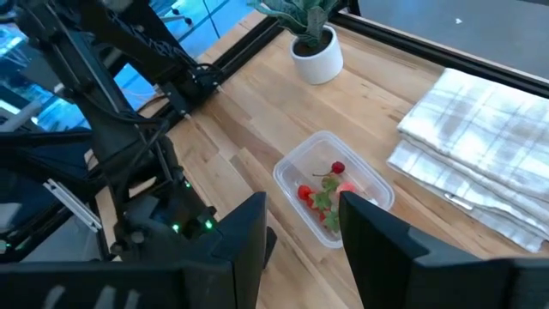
**How far back from the lens is point x=217, y=193 in inches? Leave out the unit.**
21.9

**Would you say point x=304, y=167 lies more than 13 inches from where the camera is?**
Yes

**Does the camera see point x=424, y=202 from a shorter distance than point x=206, y=237?**
No

**Give me the range from the camera to point x=333, y=196. Answer in inches. Leave out the unit.**
17.7

